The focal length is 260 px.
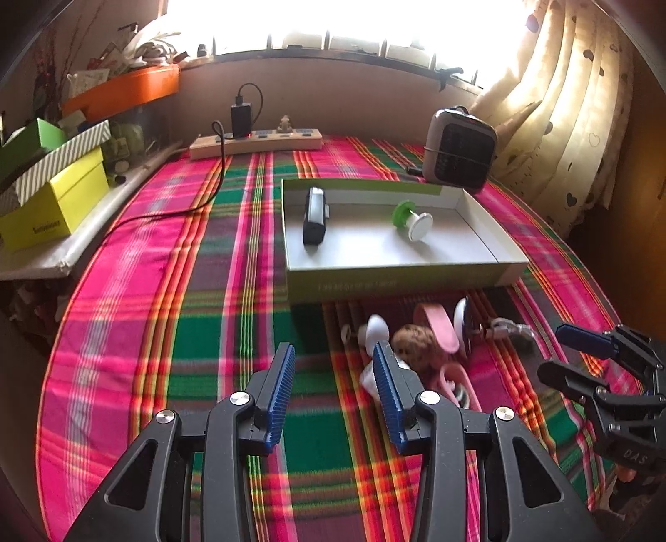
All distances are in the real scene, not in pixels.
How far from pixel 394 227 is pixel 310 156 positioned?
233mm

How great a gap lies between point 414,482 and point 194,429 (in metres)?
0.124

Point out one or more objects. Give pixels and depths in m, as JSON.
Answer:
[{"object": "shallow box", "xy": [400, 279], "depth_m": 0.188}, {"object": "plaid cloth", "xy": [175, 292], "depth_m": 0.187}, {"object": "power strip", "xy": [256, 142], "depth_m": 0.405}, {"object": "brown fuzzy ball", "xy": [416, 344], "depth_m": 0.147}, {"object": "green-and-white spool", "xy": [412, 217], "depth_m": 0.250}]

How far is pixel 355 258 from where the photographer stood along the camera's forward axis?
9.12 inches

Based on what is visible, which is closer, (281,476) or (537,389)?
(281,476)

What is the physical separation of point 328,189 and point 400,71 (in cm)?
48.6

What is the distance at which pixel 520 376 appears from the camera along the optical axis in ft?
0.529

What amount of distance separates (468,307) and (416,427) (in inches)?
4.94

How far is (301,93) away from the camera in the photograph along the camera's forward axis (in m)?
0.488

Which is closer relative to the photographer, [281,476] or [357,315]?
[281,476]

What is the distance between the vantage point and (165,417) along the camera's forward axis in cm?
6.2

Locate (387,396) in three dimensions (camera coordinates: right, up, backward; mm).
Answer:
(20, -41, -87)

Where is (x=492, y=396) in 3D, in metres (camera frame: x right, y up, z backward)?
(0.118, -0.083, -0.150)

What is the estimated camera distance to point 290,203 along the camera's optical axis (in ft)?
0.919

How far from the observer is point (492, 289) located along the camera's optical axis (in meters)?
0.227

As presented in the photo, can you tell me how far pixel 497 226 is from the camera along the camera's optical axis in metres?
0.250

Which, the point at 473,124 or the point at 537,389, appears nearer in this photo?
the point at 537,389

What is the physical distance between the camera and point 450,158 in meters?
0.335
